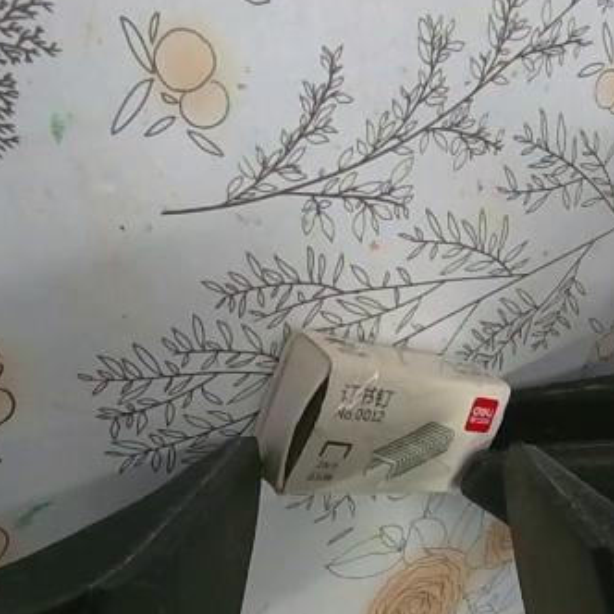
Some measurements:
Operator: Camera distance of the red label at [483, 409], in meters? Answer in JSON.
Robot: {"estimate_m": 0.170}
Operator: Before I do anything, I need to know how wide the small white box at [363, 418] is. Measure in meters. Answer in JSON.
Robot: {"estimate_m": 0.032}
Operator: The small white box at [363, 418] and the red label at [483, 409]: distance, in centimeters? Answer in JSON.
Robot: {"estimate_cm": 3.5}
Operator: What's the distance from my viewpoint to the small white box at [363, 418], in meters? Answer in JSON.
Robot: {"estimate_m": 0.148}
